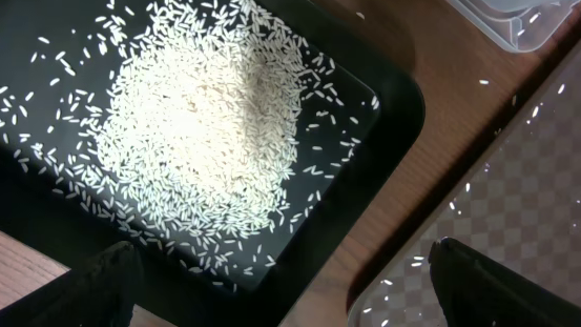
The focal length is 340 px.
How much approach distance remains between the fingertips and the black tray at (3,196)? Roughly is fine.
=> The black tray at (3,196) is 0.09 m ahead.
Checking alignment with the black tray at (3,196): does the arm go left or right?
=> Left, as far as I can tell.
